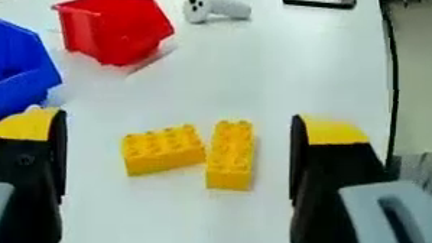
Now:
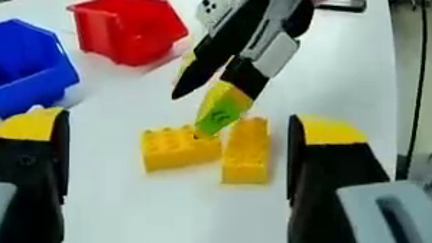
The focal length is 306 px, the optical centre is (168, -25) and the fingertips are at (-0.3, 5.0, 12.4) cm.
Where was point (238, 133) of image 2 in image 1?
[222, 137]
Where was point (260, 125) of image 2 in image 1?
[245, 129]
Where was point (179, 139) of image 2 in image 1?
[161, 143]
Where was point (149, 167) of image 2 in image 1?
[131, 172]
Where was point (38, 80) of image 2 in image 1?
[20, 81]
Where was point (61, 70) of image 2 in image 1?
[44, 71]
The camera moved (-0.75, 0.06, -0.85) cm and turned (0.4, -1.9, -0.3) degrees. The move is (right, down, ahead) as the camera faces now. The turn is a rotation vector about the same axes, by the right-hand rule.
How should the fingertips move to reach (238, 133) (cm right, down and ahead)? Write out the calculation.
Same point in image 1: (222, 137)
Lens distortion: too large to triangulate
Depth by eye ≈ 21.8 cm
Right of the camera ≈ 5.6 cm
Down from the camera ≈ 12.6 cm
From the fingertips = (right, down, depth) − fingertips = (5.6, 12.6, 21.8) − (-0.3, 5.0, 12.4) = (5.9, 7.6, 9.4) cm
If I closed now, would that point be between the fingertips? no
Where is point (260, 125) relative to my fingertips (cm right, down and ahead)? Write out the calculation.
Same point in image 1: (245, 129)
Lens distortion: too large to triangulate
Depth by eye ≈ 22.5 cm
Right of the camera ≈ 7.7 cm
Down from the camera ≈ 12.4 cm
From the fingertips = (right, down, depth) − fingertips = (7.7, 12.4, 22.5) − (-0.3, 5.0, 12.4) = (8.0, 7.4, 10.1) cm
If I closed now, would that point be between the fingertips? no
